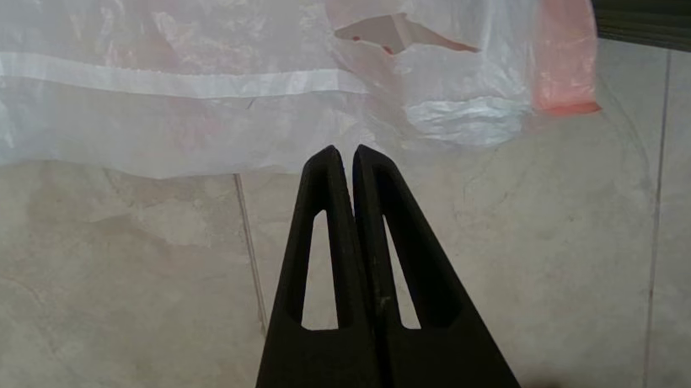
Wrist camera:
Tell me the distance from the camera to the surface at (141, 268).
38.3cm
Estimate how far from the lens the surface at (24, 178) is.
34.3cm
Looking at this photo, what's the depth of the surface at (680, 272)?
50.6cm
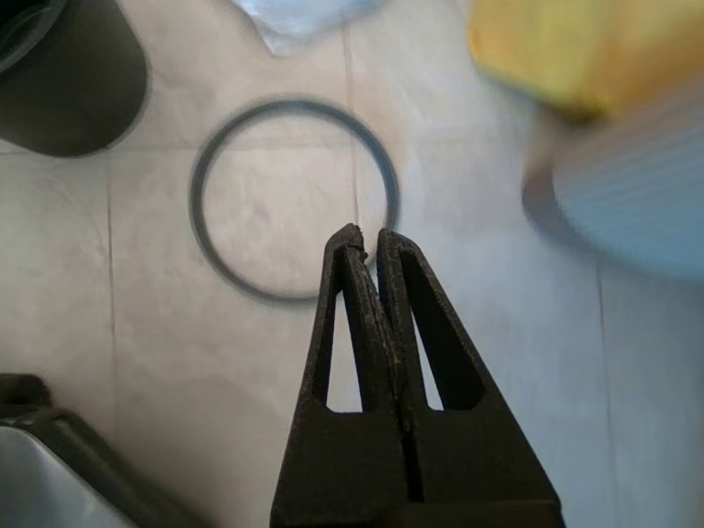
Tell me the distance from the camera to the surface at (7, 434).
39.0cm
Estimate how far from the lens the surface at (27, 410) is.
42.8cm
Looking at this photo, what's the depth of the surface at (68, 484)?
39.3cm
